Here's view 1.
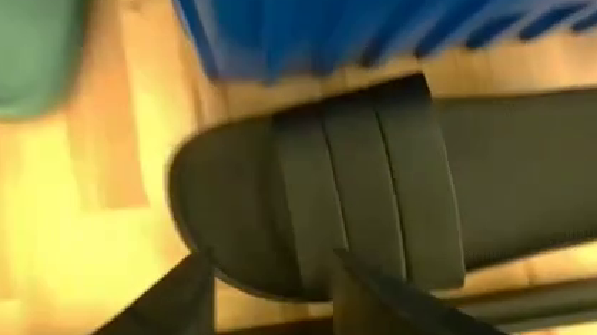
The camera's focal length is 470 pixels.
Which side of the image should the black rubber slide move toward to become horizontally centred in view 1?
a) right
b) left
b) left
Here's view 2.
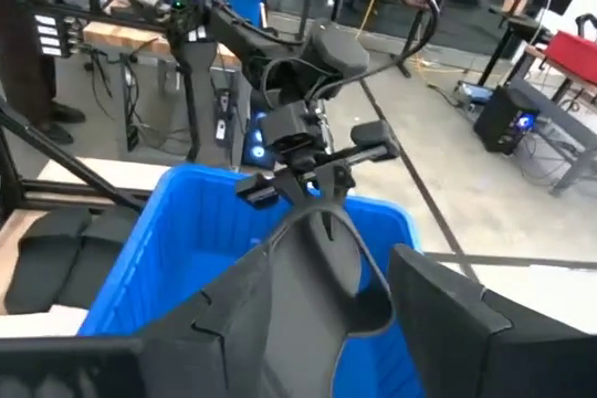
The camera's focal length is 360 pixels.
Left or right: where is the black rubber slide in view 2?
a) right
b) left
b) left
